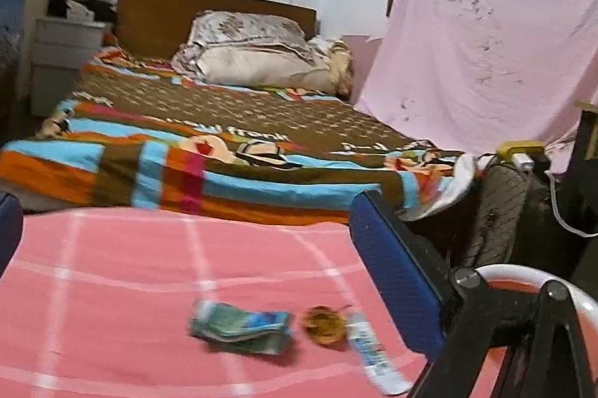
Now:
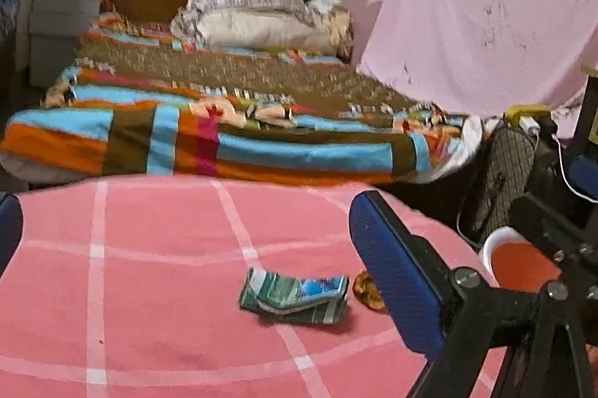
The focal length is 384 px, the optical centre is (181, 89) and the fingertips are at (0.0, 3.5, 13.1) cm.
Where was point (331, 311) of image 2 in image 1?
[275, 343]
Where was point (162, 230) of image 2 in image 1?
[127, 258]
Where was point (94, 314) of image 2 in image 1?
[52, 328]
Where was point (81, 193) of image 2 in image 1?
[56, 221]
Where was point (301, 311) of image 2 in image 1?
[244, 340]
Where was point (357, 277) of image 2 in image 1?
[308, 313]
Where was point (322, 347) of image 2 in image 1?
[262, 376]
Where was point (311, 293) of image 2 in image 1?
[255, 325]
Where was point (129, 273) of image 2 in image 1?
[89, 295]
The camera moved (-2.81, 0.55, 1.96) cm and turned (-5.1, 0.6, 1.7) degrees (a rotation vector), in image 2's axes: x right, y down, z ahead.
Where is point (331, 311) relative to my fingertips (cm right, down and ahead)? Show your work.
Match in image 1: (275, 343)
Lens distortion: too large to triangulate
Estimated depth ≈ 17.4 cm
Right of the camera ≈ 8.3 cm
Down from the camera ≈ 12.3 cm
From the fingertips = (right, down, depth) − fingertips = (8.3, 12.3, 17.4) − (0.0, 3.5, 13.1) = (8.3, 8.8, 4.3) cm
Is that point where the fingertips would close? no
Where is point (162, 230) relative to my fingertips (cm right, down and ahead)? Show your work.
Match in image 1: (127, 258)
Lens distortion: too large to triangulate
Estimated depth ≈ 27.2 cm
Right of the camera ≈ -1.5 cm
Down from the camera ≈ 10.5 cm
From the fingertips = (right, down, depth) − fingertips = (-1.5, 10.5, 27.2) − (0.0, 3.5, 13.1) = (-1.5, 7.0, 14.1) cm
Is that point where the fingertips would close? no
